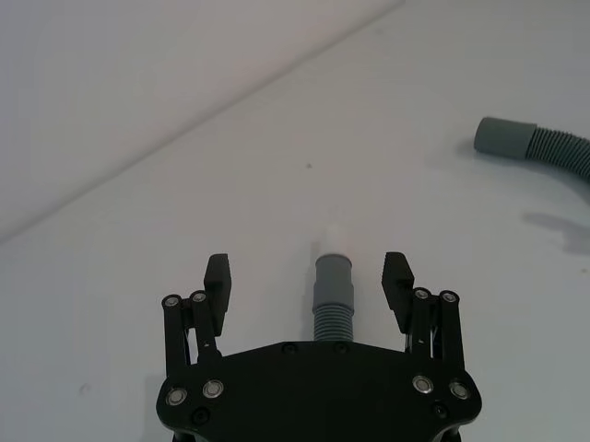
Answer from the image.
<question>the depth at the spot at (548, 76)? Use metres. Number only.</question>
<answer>0.437</answer>
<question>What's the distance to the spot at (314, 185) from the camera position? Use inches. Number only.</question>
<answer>14.5</answer>
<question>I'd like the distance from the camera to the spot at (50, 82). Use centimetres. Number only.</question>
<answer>32.3</answer>
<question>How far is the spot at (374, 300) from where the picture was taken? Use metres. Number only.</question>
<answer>0.270</answer>
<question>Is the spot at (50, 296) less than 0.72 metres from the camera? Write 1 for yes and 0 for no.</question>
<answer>1</answer>
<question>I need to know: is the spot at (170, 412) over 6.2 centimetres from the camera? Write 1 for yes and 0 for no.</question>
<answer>1</answer>
